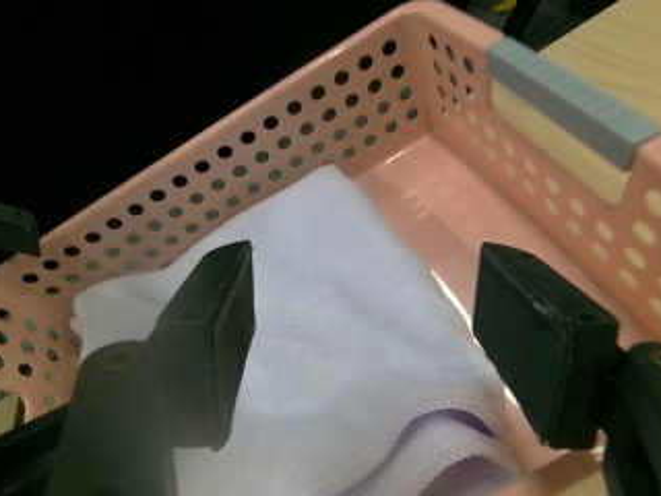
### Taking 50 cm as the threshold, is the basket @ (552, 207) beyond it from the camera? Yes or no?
No.

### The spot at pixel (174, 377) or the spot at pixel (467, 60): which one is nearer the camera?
The spot at pixel (174, 377).

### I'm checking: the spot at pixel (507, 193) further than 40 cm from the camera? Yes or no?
No.

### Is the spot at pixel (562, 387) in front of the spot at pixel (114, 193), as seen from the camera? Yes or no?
Yes.

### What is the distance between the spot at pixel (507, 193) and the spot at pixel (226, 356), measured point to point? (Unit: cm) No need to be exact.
20 cm.

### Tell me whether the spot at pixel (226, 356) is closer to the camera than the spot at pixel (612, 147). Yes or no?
Yes.

